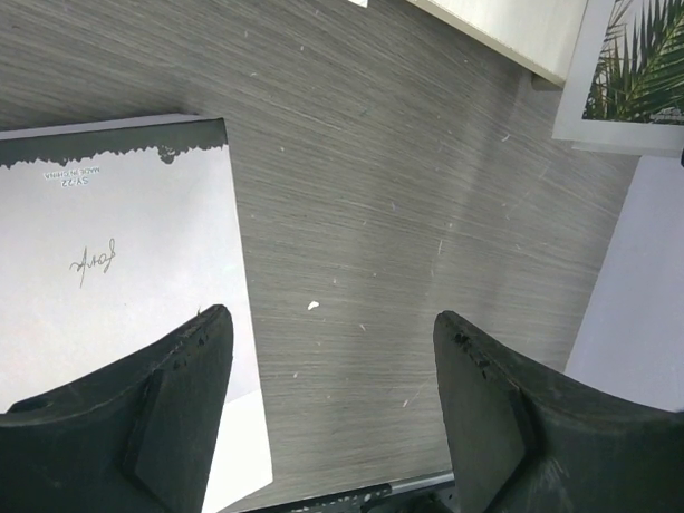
Quick one: depth of the point at <344, 254>?
Options: 14.0 cm | 8.2 cm | 41.0 cm | 23.9 cm
41.0 cm
Is the distance from the camera to the point at <156, 355> smaller than the distance from the camera to the grey-white book located at <57, 269>?
Options: No | Yes
Yes
Need depth of the point at <439, 211> from the camera.
Options: 46.8 cm | 12.0 cm | 23.7 cm
46.8 cm
